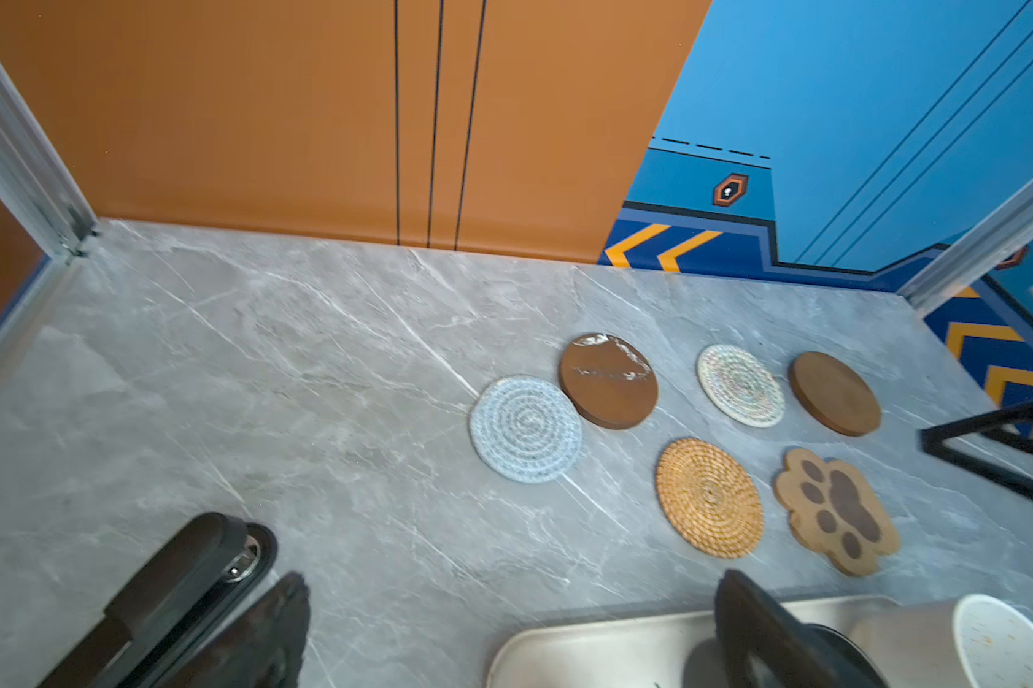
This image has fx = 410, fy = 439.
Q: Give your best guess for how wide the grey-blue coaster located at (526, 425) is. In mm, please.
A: 105 mm
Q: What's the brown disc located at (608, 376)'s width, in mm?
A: 107 mm
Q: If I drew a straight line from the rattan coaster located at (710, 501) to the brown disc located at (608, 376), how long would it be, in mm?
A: 147 mm
